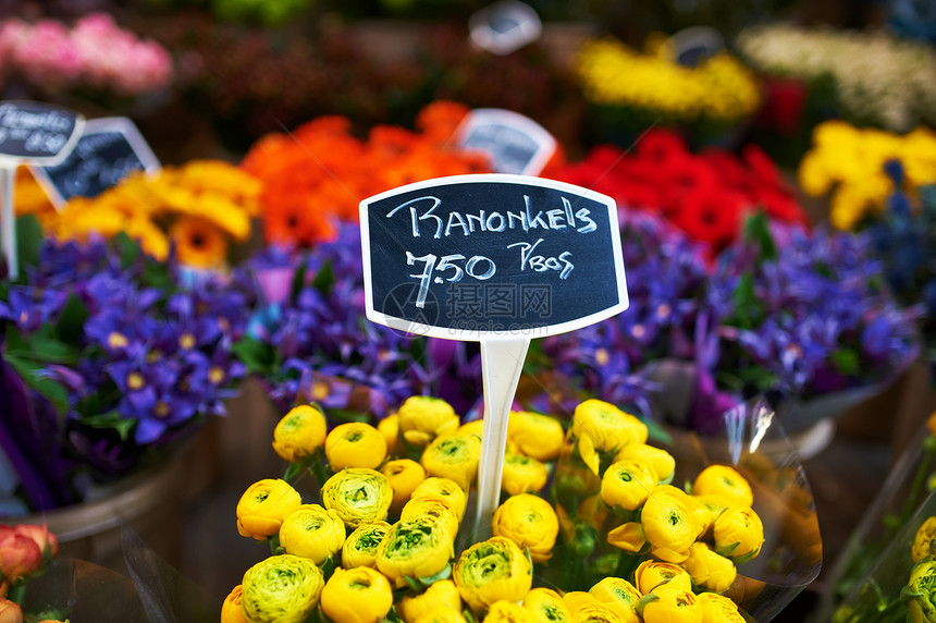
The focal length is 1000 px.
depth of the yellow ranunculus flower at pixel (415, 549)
0.428m
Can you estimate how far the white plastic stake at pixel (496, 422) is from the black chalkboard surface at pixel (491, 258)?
0.081m
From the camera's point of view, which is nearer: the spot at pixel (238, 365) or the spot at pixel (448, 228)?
the spot at pixel (448, 228)
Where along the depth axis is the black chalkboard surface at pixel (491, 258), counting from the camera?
0.477m
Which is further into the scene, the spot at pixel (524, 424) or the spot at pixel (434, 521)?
the spot at pixel (524, 424)
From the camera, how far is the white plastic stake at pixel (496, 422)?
0.490m
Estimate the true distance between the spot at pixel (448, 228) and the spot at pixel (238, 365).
0.313m
